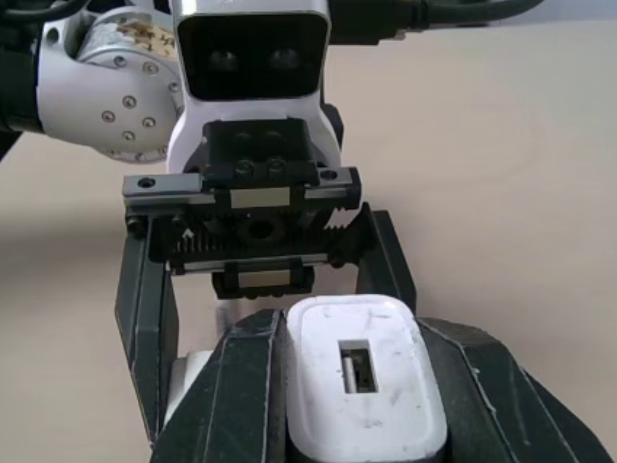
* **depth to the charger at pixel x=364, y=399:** 8.1 cm.
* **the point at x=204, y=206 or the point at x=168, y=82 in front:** The point at x=204, y=206.
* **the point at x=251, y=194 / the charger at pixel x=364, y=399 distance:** 10.9 cm.
